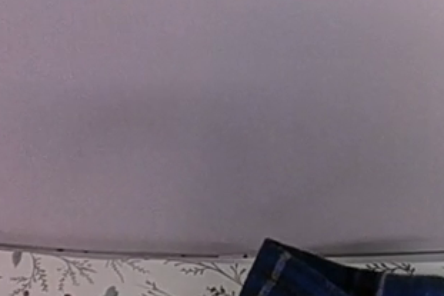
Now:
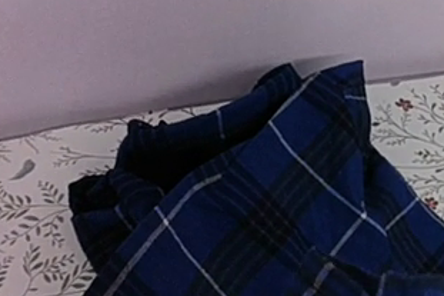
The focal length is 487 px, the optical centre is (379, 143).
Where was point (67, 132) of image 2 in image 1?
[156, 265]
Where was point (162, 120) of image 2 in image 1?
hidden
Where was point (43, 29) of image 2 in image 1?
[139, 173]
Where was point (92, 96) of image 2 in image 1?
[185, 235]
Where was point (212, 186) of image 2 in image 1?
out of view
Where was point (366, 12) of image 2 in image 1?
out of view
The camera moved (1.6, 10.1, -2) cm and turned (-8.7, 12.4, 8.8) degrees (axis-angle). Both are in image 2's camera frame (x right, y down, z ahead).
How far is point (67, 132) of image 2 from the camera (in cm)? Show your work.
Match in image 1: (156, 265)
Lens distortion: too large to triangulate
Depth ≈ 38.9 cm
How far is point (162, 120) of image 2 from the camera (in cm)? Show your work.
Match in image 1: hidden, so can't triangulate
Depth ≈ 42.9 cm
